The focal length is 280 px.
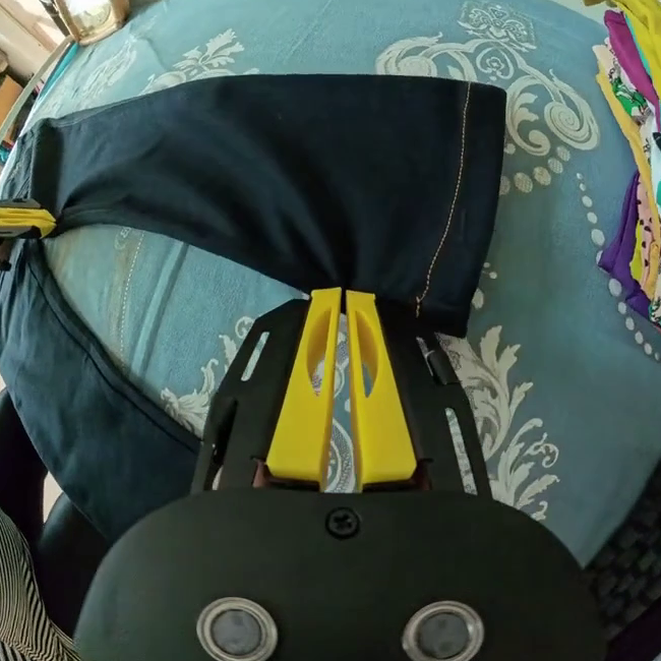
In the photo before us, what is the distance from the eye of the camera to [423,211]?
0.628 feet

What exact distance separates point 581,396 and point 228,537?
0.246m

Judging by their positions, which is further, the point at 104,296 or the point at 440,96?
the point at 104,296

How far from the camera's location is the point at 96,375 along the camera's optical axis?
0.832ft

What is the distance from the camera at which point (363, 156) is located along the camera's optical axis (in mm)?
202

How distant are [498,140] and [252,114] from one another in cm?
22.5

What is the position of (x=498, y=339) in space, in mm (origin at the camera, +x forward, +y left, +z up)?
(185, -122, -8)

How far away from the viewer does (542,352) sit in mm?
176

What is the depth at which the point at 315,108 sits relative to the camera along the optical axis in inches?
8.29

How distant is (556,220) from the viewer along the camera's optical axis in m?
0.177

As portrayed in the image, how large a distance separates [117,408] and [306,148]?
312 mm

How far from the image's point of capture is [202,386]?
9.41 inches

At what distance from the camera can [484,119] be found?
0.177 meters

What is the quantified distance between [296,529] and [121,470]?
1.096ft

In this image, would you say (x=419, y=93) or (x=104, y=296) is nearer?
(x=419, y=93)

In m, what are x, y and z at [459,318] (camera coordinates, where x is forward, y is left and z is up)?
(0.182, -0.088, 0.007)

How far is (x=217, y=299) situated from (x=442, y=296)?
7.31 inches

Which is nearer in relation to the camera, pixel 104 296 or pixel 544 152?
pixel 544 152

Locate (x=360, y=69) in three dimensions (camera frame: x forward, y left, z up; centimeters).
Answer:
(22.2, -2.9, 27.7)

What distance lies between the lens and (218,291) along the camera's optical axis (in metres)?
0.239

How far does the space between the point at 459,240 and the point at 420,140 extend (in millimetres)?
94
